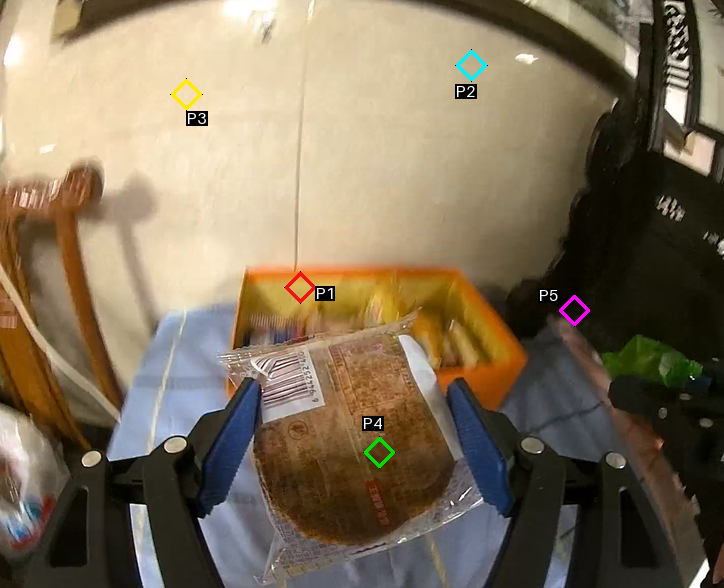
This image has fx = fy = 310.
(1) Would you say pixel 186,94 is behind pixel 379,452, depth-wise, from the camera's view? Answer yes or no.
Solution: yes
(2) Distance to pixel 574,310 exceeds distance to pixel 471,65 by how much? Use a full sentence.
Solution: Seen from the camera, pixel 574,310 lies further off than pixel 471,65 by about 6.8in.
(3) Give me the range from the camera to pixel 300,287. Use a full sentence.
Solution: Pixel 300,287 is at a depth of 18.4in.
